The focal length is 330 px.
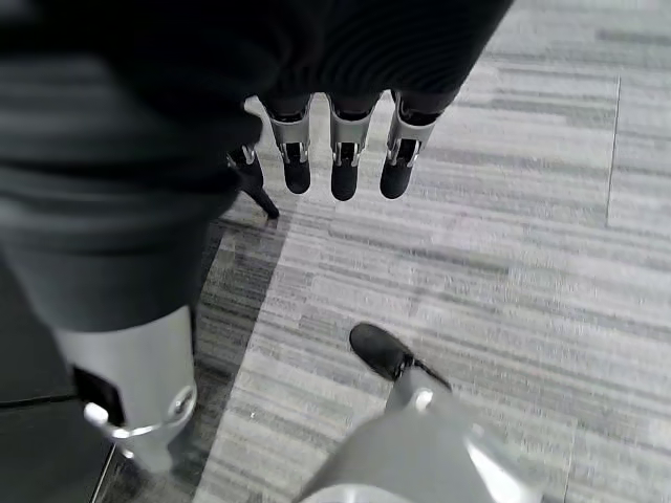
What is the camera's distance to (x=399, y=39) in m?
0.066

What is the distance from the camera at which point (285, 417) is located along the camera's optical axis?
1.854 feet

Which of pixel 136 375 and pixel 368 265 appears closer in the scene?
pixel 136 375

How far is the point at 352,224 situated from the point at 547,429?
43.5 cm

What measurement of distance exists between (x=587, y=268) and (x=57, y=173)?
2.136 feet

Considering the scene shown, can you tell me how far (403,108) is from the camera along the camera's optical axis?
0.377ft

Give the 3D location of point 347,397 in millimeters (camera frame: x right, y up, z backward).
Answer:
(46, -216, -550)

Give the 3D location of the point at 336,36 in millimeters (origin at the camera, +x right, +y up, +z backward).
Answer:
(3, 44, -63)

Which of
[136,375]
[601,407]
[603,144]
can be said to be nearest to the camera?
[136,375]

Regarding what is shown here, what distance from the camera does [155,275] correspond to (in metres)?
0.068

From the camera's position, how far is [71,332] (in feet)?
0.220

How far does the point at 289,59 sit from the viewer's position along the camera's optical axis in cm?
6.5

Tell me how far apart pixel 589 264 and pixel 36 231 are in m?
0.657

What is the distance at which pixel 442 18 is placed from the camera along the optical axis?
0.208 ft

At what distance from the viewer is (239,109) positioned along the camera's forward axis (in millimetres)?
62

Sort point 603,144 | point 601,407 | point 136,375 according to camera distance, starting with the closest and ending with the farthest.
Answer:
point 136,375 < point 601,407 < point 603,144

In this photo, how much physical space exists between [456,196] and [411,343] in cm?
27.3

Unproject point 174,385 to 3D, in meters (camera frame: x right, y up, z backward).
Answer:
(-0.037, -0.030, -0.084)

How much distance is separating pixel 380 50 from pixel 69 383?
1.255 ft

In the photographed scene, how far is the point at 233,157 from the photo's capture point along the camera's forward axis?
12.7 centimetres

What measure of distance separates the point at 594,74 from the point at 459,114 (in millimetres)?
240

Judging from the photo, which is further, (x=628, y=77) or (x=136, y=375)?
(x=628, y=77)
